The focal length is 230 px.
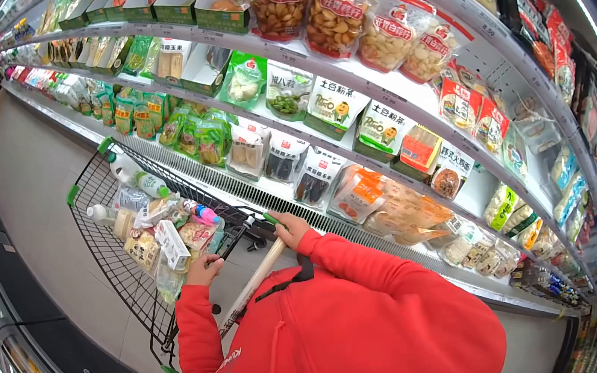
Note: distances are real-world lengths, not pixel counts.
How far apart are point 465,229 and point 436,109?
0.774 meters

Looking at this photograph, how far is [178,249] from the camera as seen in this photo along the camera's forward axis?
71.2 centimetres

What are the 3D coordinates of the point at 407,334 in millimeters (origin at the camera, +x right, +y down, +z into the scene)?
(115, 151, 184)

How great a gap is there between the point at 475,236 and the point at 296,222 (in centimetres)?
107.1

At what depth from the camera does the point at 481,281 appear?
1.074 m

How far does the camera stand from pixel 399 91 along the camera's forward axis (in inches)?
17.94

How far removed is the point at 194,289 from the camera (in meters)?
0.434

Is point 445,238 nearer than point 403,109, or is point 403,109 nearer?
point 403,109

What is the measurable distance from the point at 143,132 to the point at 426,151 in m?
1.225

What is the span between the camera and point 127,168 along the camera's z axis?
2.646 feet

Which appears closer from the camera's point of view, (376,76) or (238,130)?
(376,76)

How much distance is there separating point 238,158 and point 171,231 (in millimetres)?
429

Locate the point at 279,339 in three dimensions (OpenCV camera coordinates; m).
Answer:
(-0.021, 0.187, 0.240)

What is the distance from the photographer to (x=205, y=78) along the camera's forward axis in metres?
0.734

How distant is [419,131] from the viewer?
2.133 ft

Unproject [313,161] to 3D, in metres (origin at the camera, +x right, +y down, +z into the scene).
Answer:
(0.062, -0.101, 0.946)

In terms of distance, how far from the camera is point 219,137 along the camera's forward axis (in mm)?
957

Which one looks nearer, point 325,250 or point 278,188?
point 325,250

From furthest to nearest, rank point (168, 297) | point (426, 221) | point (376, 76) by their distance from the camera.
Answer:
point (426, 221)
point (168, 297)
point (376, 76)

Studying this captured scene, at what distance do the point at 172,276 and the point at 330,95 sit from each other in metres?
0.851

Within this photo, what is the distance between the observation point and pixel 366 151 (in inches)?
28.59

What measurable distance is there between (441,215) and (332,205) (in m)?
0.510

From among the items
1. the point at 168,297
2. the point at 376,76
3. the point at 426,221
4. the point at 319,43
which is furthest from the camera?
the point at 426,221
